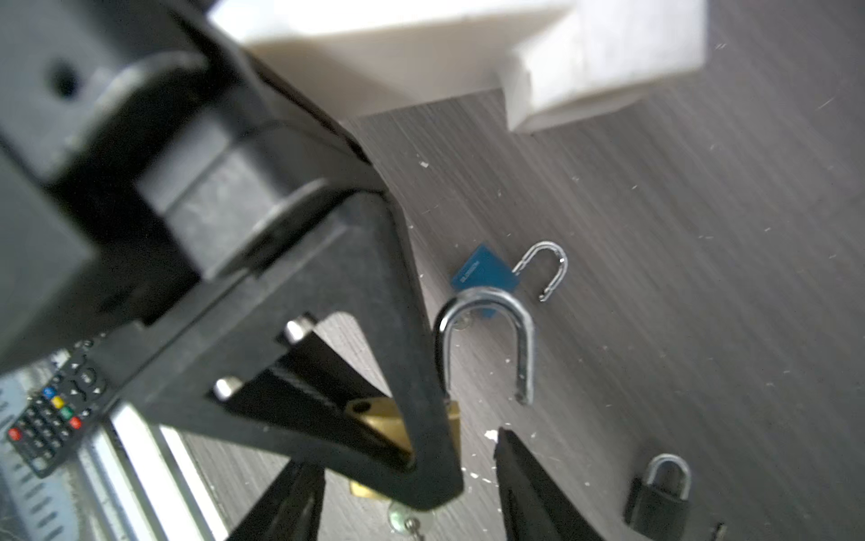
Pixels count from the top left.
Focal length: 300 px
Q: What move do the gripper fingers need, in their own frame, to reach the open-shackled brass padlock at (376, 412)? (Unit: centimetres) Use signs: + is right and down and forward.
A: -0.9, -1.5, 0.0
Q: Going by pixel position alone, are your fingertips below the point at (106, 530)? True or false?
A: false
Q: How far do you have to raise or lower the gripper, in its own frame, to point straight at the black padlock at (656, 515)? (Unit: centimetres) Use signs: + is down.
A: 12.6
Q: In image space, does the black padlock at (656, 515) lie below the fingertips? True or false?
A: true
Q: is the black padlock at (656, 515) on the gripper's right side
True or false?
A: true
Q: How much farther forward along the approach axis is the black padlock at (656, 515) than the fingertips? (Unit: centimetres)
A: 4.4
